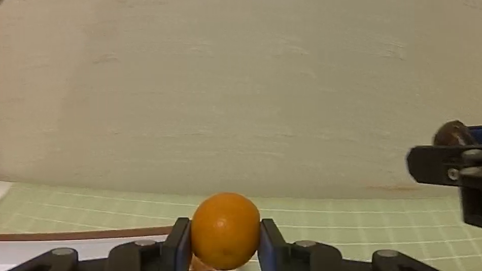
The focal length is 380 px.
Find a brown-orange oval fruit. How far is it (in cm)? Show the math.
Location: (226, 220)
Edge pixels: (223, 270), (225, 193)
Size in the image = √((225 − 223)² + (270 − 193)²) = 77 px
Physical size ≈ 3.2 cm
Depth = focal length × physical size / size in the image = 380 × 3.2 / 77 = 15.8 cm
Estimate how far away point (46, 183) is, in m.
0.636
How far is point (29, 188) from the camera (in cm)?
58.8
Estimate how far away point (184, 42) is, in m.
0.520
